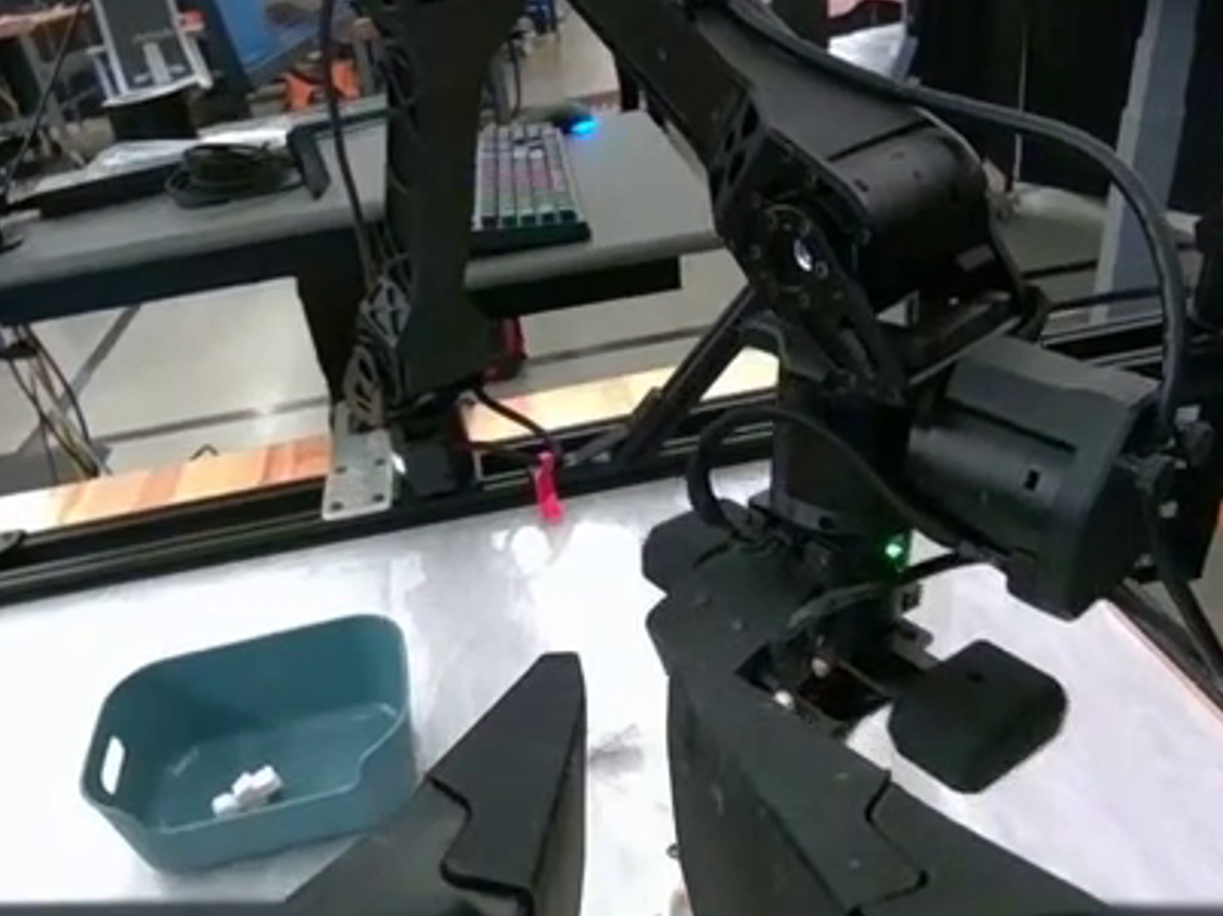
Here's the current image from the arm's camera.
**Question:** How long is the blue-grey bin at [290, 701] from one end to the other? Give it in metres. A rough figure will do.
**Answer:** 0.16 m.

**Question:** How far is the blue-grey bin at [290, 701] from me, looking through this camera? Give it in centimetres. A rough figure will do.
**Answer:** 53 cm, roughly.

